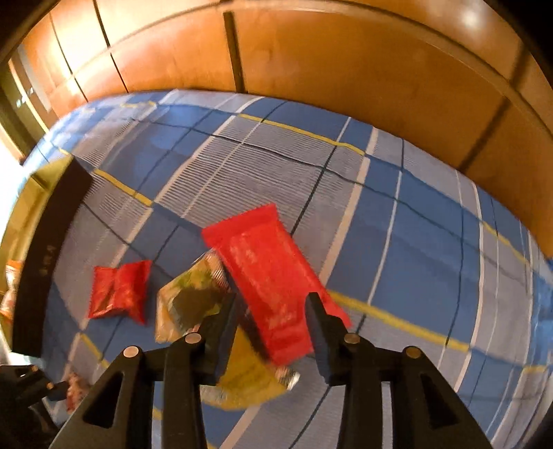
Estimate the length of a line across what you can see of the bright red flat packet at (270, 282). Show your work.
Physical size ≈ 5.2 cm
Edges: (243, 298), (308, 262)
Size in pixels = sqrt((308 - 243)^2 + (298 - 262)^2) = 74 px
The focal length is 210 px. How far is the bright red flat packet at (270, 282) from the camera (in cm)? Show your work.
Distance = focal length * physical size / size in pixels = 210 * 5.2 / 74 = 14.8 cm
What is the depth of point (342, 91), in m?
0.225
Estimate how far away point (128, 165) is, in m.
0.212
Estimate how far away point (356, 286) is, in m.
0.149
